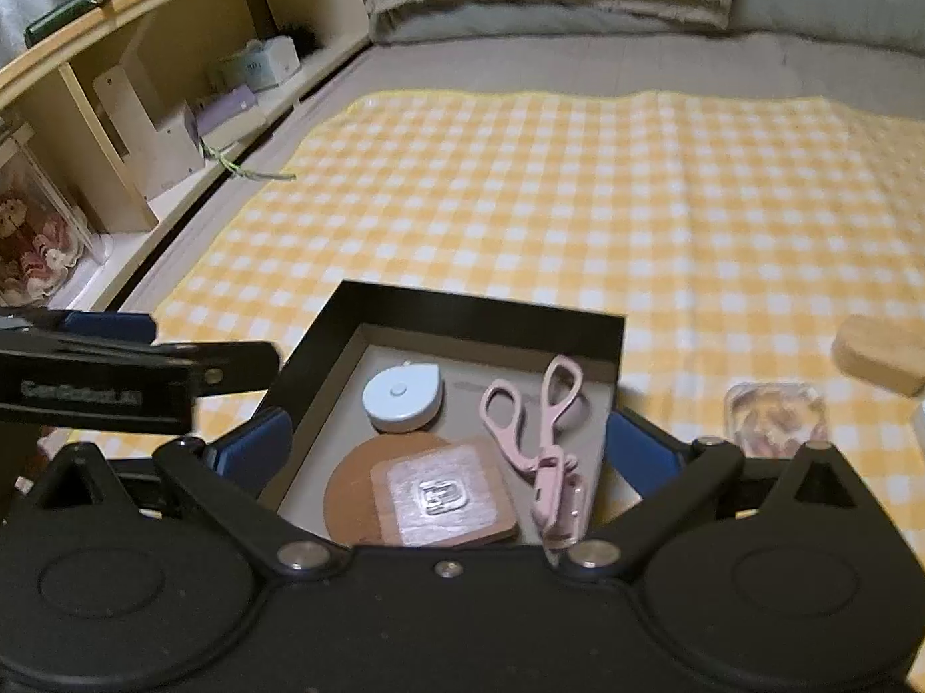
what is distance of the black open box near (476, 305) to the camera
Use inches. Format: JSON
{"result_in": 12.6}
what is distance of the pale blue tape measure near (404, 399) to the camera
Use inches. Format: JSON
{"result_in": 12.7}
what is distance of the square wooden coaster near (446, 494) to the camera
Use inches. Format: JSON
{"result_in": 10.4}
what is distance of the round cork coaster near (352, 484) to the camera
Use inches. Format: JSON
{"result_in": 11.5}
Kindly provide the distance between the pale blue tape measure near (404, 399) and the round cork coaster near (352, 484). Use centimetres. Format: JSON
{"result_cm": 6.7}
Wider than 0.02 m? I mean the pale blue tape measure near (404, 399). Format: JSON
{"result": true}
